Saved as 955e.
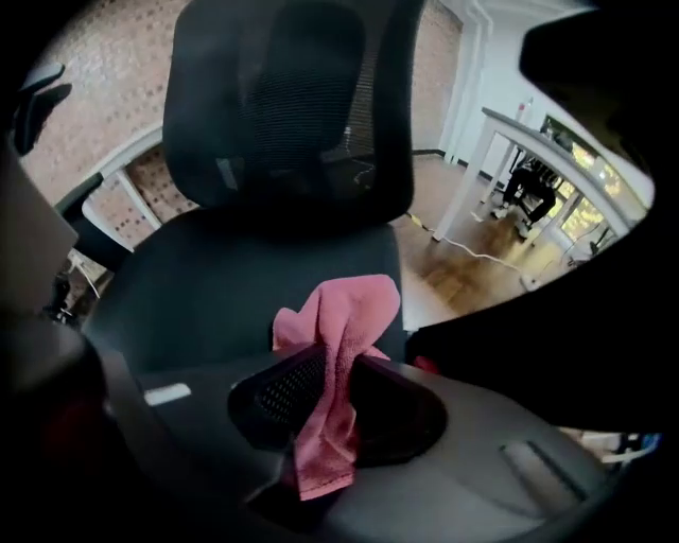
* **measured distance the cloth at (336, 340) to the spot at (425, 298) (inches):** 28.0
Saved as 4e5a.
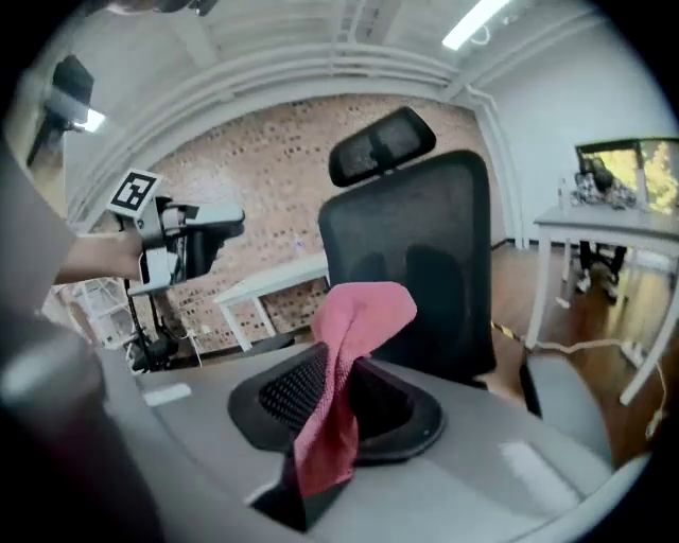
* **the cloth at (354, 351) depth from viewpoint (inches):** 3.9
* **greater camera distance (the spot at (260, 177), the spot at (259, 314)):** spot at (259, 314)
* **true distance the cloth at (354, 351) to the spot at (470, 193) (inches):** 15.4
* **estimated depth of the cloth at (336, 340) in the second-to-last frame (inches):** 4.1
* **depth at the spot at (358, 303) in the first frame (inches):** 4.5
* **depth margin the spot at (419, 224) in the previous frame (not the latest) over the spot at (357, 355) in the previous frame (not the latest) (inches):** 35.2
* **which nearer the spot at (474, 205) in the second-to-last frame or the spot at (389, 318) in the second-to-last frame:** spot at (389, 318) in the second-to-last frame
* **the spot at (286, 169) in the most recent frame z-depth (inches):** 50.3
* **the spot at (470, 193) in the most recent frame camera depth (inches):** 10.9
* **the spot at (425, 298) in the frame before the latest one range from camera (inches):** 27.0
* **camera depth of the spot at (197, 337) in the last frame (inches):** 53.4
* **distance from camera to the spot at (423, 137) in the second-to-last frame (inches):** 73.1
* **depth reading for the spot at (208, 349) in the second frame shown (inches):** 55.2
